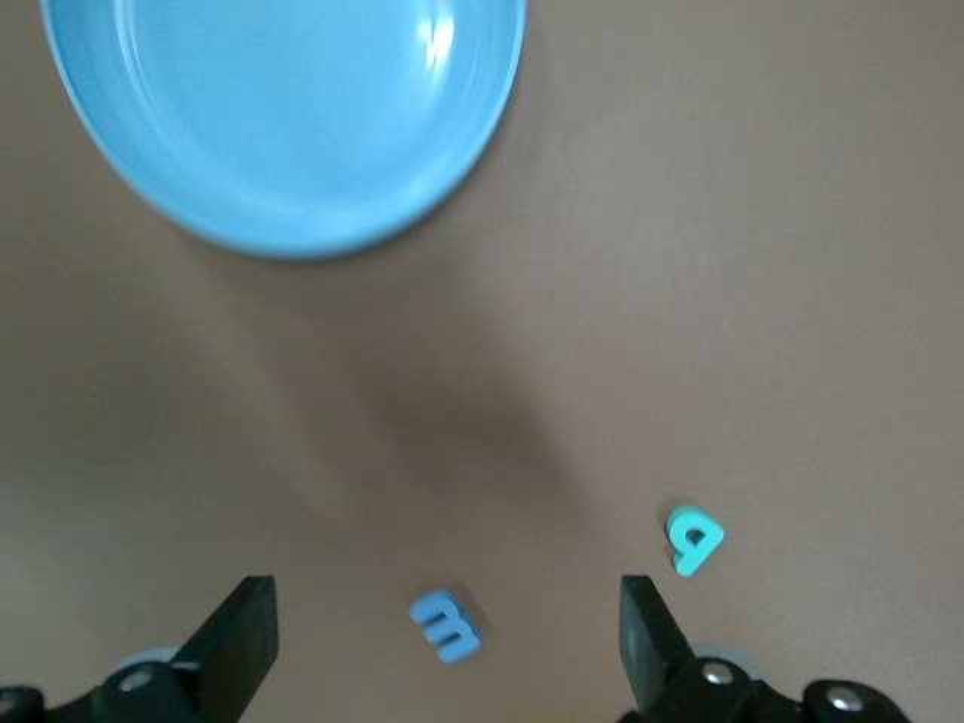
Side offset from my fingertips to the blue plate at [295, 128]? (Unit: millimeters) Number only. Count right as positive.
Answer:
-75
how far up or down should you move the gripper, in its own frame, to line up on the blue plate? (Unit: millimeters) Number only. Count down as positive.
Answer:
-160
